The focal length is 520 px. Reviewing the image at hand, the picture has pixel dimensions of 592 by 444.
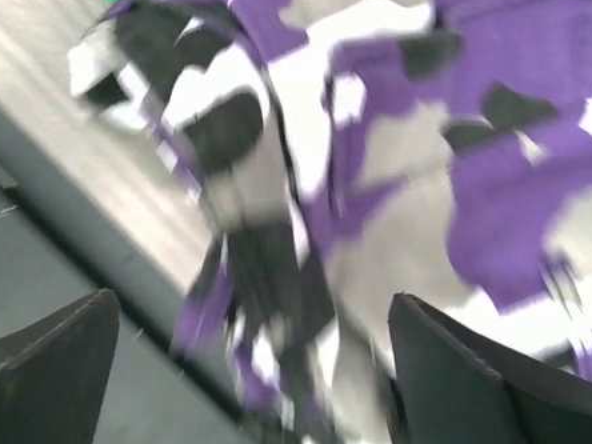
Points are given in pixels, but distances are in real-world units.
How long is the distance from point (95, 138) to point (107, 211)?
43mm

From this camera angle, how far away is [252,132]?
0.144 meters

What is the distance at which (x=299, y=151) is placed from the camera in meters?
0.160

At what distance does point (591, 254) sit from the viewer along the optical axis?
21.6cm

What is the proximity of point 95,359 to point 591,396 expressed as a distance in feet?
0.347

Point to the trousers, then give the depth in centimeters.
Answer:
(472, 148), 22.0 centimeters

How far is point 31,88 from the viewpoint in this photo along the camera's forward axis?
28.7cm

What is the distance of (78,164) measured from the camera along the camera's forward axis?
0.296 m

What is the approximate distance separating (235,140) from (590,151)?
16.5 cm

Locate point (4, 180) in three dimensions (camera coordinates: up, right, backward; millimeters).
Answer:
(25, -176, -304)

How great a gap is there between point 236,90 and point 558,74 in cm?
14.5

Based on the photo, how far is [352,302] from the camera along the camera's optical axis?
18.8cm

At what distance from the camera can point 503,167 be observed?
222 mm

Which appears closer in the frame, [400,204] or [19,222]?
[400,204]

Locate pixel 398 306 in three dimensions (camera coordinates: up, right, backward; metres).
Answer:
(-0.024, 0.028, -0.147)

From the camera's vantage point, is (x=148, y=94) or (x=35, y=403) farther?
(x=148, y=94)

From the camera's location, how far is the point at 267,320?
172 millimetres

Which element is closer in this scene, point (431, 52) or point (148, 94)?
point (148, 94)
